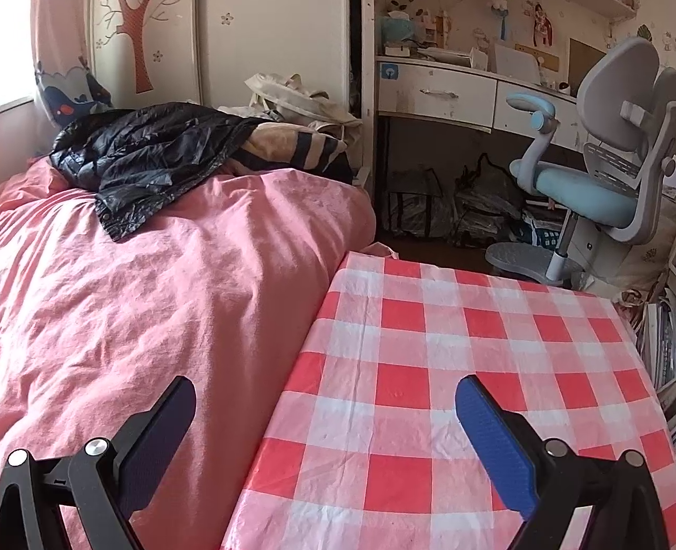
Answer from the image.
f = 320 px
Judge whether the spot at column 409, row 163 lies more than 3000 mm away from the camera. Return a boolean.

false

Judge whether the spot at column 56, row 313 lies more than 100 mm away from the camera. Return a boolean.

true

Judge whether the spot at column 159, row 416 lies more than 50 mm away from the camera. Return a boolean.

true

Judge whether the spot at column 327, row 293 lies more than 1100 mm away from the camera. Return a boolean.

false

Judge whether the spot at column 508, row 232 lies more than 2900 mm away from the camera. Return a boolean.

false

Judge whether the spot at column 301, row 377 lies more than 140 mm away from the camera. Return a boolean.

true

